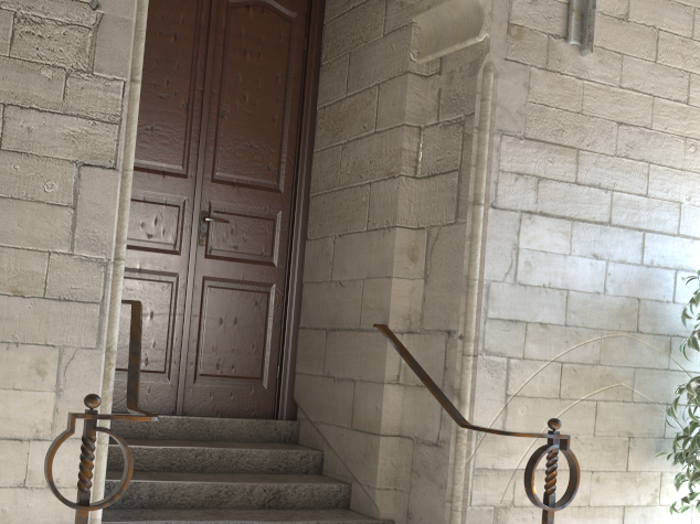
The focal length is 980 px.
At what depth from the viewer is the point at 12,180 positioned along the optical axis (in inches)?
108

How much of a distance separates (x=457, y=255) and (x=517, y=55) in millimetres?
767

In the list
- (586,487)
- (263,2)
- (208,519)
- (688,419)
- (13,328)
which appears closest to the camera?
(13,328)

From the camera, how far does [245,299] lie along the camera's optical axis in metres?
4.40

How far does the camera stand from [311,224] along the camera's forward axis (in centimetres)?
449

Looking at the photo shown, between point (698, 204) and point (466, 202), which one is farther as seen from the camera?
point (698, 204)

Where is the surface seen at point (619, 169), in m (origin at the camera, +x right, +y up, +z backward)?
(1.05, 0.36, -3.91)

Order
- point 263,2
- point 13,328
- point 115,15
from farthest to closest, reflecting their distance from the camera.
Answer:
point 263,2
point 115,15
point 13,328

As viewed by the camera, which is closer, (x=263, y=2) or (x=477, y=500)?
(x=477, y=500)

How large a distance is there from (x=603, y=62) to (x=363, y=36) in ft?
3.32

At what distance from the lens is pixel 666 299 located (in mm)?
4007

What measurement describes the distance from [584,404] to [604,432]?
15 cm

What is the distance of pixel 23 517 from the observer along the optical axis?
273 centimetres

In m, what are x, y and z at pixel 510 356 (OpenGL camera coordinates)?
(0.58, -0.35, -3.61)

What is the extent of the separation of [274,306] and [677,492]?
1866 millimetres

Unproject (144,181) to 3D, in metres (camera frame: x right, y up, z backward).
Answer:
(-0.89, 0.35, -4.18)

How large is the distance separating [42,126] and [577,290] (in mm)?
2073

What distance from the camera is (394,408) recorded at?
150 inches

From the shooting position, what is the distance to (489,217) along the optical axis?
3589 mm

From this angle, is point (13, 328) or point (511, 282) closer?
point (13, 328)

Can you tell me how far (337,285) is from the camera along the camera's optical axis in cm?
422

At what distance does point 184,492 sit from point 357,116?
1.74 m

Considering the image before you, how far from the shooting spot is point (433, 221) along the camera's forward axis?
3795 mm
